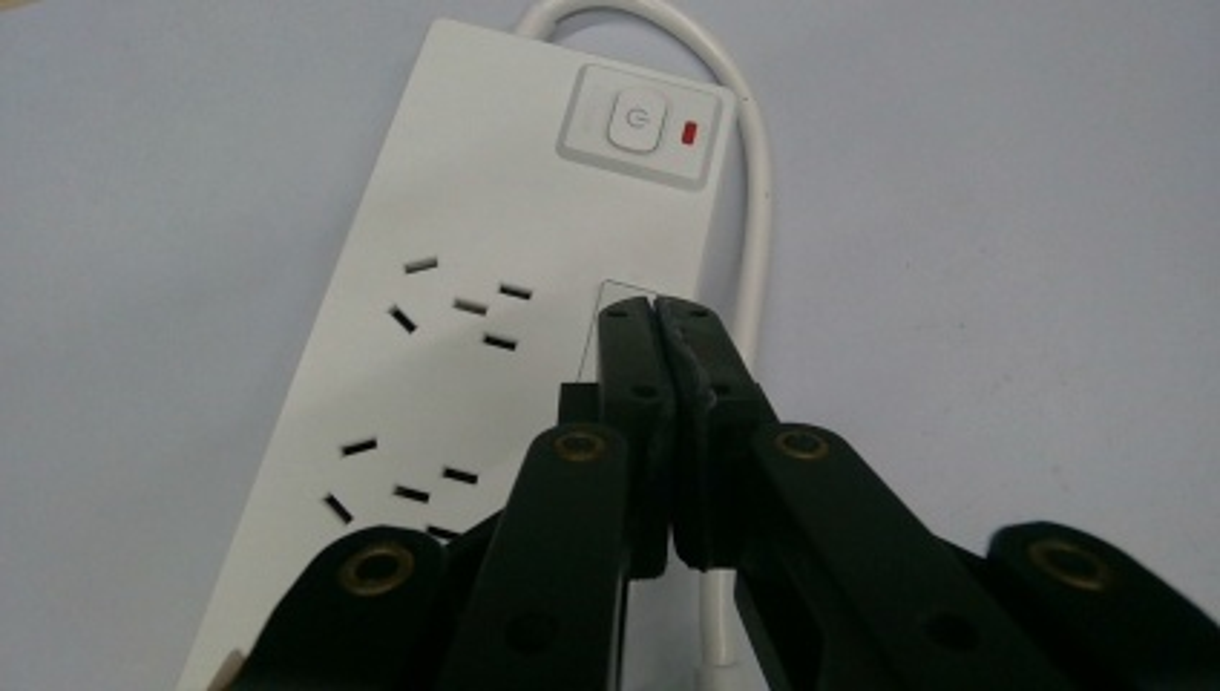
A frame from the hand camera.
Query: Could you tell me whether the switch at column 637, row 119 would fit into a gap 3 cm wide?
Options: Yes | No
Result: Yes
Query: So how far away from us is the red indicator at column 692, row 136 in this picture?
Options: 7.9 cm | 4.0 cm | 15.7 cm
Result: 15.7 cm
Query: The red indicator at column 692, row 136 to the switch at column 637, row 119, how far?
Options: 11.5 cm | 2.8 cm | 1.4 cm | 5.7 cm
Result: 1.4 cm
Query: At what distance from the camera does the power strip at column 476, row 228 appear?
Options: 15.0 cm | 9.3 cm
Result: 15.0 cm
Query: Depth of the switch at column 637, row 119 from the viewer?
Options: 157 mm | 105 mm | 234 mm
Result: 157 mm
